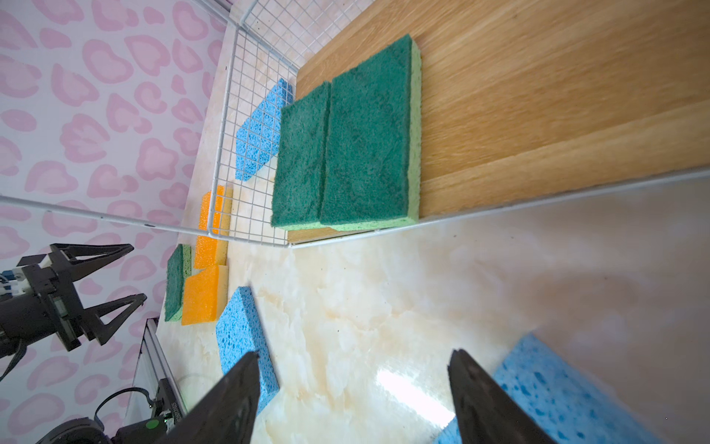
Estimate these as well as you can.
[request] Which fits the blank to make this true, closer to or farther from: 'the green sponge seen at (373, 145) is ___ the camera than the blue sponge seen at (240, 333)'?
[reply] closer to
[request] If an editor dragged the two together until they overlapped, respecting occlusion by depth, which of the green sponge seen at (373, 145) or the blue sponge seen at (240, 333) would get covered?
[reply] the blue sponge
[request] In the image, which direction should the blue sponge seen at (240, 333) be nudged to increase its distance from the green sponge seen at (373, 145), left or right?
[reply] left
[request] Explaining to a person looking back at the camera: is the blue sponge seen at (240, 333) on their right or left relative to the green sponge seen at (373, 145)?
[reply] right
